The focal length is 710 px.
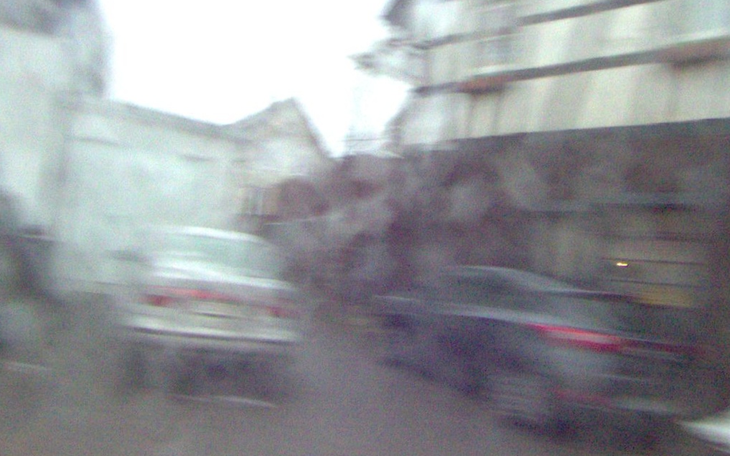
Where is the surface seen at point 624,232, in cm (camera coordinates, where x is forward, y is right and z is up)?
(931, 336, -7)

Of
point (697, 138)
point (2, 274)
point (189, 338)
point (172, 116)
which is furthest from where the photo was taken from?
point (172, 116)

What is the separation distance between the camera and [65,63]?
1162cm

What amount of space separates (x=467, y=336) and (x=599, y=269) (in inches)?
106

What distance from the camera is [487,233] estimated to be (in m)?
10.6

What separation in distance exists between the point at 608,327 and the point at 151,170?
8401mm

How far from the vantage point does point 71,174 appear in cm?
1173

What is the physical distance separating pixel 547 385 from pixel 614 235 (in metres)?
3.53

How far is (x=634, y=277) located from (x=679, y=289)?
2.24ft

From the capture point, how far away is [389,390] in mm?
7792

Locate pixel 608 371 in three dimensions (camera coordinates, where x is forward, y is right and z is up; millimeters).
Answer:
(6245, 2138, -1221)

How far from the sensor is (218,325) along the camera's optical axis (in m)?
6.46

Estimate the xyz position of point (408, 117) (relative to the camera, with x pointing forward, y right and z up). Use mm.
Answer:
(12274, 742, 1795)

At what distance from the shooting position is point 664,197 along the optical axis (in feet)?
28.6

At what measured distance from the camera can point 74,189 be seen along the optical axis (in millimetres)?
11741

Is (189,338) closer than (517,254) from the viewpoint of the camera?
Yes

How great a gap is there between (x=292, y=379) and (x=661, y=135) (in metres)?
5.39

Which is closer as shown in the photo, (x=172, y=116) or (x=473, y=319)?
(x=473, y=319)

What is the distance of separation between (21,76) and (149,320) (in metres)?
6.92

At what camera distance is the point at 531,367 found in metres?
6.63

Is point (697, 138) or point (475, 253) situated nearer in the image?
point (697, 138)

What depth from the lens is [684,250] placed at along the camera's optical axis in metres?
8.82

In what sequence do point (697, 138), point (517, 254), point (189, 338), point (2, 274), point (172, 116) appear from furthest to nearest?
point (172, 116), point (517, 254), point (697, 138), point (2, 274), point (189, 338)
